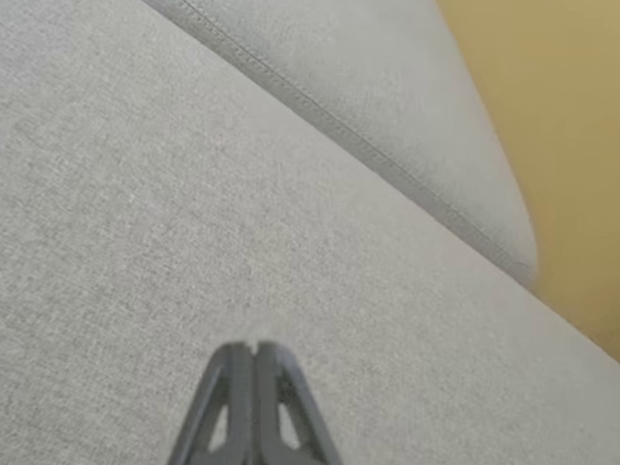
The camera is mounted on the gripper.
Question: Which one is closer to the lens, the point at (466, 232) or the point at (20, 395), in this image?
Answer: the point at (20, 395)

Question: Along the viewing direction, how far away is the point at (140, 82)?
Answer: roughly 0.33 m

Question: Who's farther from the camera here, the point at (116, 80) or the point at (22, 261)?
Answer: the point at (116, 80)

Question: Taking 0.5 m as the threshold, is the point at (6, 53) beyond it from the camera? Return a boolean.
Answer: false

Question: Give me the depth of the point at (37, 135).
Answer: roughly 0.25 m

